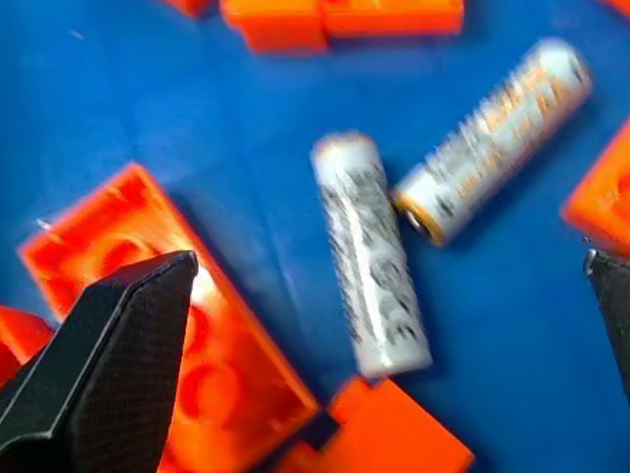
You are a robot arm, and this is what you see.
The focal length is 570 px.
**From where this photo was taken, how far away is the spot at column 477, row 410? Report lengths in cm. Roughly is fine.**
11

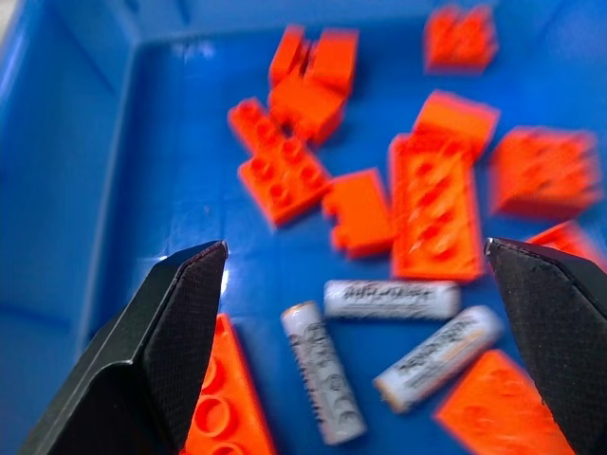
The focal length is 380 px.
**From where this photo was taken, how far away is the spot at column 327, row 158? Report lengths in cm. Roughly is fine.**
18

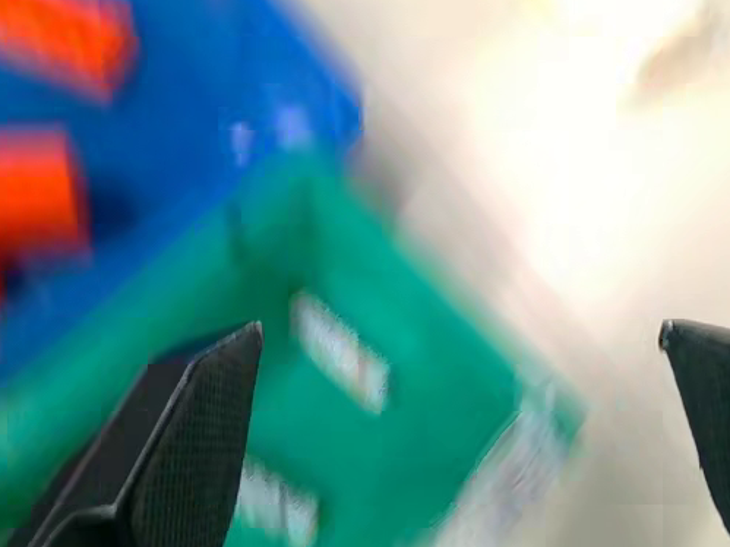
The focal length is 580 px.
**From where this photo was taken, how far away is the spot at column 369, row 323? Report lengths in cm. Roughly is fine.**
23

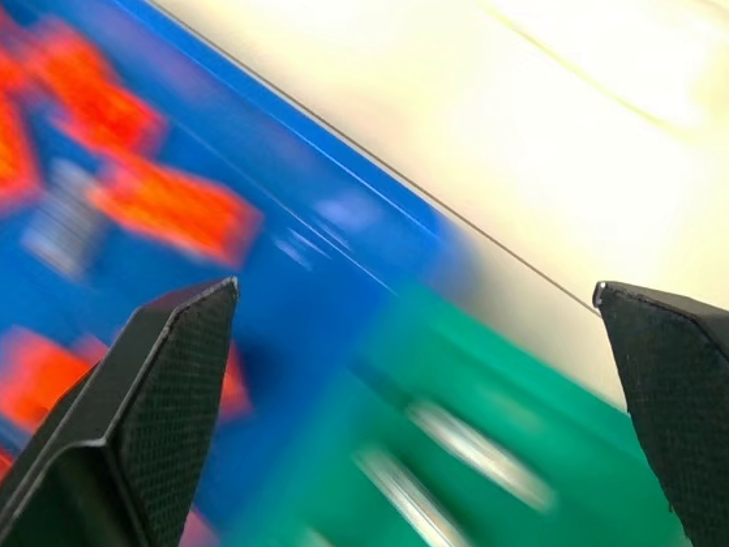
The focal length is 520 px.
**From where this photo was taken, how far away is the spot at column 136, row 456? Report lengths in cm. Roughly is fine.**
6

